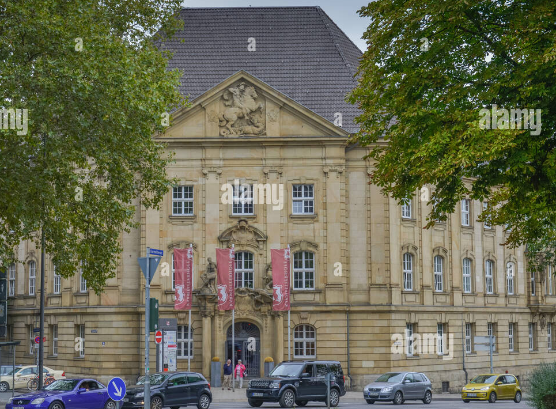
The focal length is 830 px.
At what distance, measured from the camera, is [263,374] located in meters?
45.2

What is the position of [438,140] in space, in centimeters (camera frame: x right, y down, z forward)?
(314, -124, 1645)

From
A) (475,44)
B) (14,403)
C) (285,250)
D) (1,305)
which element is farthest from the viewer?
(285,250)

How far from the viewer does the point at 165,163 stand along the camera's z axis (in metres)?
29.3

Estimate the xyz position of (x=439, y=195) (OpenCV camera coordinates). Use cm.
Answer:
(340, -19, 1767)

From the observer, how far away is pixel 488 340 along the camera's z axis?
46896mm

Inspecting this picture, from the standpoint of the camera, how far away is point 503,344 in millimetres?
53798

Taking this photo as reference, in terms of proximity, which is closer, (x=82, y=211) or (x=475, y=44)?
(x=475, y=44)

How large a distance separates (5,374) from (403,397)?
840 inches

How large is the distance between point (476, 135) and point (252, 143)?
1223 inches

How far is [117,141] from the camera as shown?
26.2 meters

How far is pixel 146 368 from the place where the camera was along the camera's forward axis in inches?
779

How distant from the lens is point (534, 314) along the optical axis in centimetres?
5727

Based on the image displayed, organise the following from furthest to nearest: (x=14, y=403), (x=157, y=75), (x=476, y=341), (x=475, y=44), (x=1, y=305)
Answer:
(x=476, y=341)
(x=1, y=305)
(x=157, y=75)
(x=14, y=403)
(x=475, y=44)

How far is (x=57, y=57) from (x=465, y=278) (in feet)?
112

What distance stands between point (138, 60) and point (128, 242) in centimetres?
2032

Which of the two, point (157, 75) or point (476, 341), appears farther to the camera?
point (476, 341)

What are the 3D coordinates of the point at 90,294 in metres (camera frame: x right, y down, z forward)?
(-10.55, 5.05, 46.64)

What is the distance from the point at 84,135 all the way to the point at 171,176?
21010 mm

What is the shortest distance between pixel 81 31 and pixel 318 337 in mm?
25137

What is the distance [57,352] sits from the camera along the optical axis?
163 ft

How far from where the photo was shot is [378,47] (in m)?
18.9
